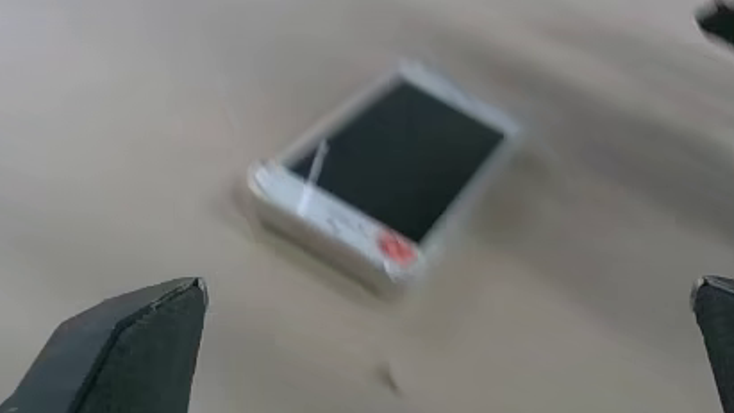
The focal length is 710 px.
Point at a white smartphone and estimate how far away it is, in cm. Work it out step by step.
Position in the image: (372, 192)
Endpoints: (320, 121), (456, 222)
Span in pixels = sqrt((456 - 320)^2 + (222 - 121)^2) = 169 px
Physical span: about 5.7 cm
Distance from the camera = focal length * physical span / span in pixels = 710 * 5.7 / 169 = 23.9 cm
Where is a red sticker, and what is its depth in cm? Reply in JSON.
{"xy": [392, 244], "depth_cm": 20.4}
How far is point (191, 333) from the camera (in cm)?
9.6
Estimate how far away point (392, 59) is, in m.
0.293
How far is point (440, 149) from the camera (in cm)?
25.2
